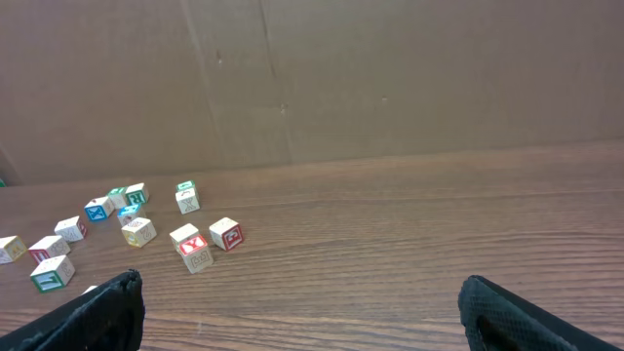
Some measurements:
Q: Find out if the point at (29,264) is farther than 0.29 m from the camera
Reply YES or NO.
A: YES.
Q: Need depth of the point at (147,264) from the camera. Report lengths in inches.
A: Approx. 16.6 in.
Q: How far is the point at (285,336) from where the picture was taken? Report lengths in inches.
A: Approx. 11.4 in.
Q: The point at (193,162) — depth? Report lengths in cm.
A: Approx. 70.5 cm.
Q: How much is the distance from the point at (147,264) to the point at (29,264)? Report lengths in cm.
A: Approx. 20.6 cm.
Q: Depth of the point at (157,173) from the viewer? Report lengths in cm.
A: Approx. 74.2 cm.
